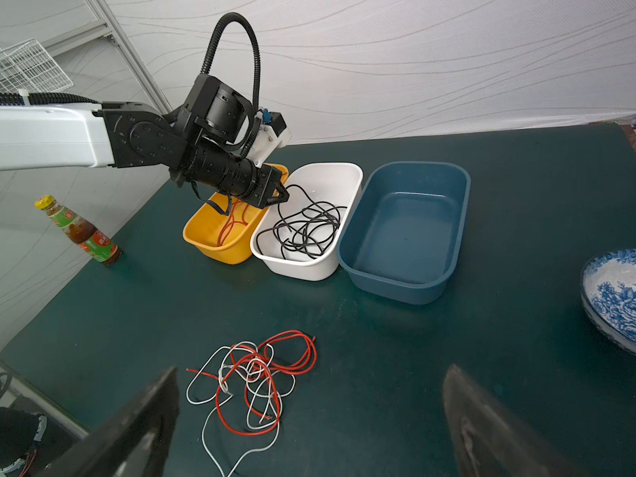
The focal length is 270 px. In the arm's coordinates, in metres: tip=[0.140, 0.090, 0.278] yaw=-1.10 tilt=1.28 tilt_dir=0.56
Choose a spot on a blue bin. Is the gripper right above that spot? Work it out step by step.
Blue bin: pixel (400, 241)
Spot straight below the gripper: (384, 474)
Gap right in the image ~ 0.083 m
Gap up in the image ~ 0.284 m
Image right, in the arm's axes = (cos(yaw), sin(yaw)) = (cos(-1.10), sin(-1.10)) = (0.454, -0.891)
Image up, in the arm's axes = (-sin(yaw), cos(yaw)) = (0.891, 0.454)
Move = gap right * image right + gap up * image up = 0.083 * (0.454, -0.891) + 0.284 * (0.891, 0.454) = (0.291, 0.055) m
Goal = tip + move = (0.140, 0.090) + (0.291, 0.055) = (0.431, 0.145) m
Length of the move = sqrt(0.291**2 + 0.055**2) = 0.296 m
Lined up (within 0.02 m)? 0.296 >= 0.02, so no
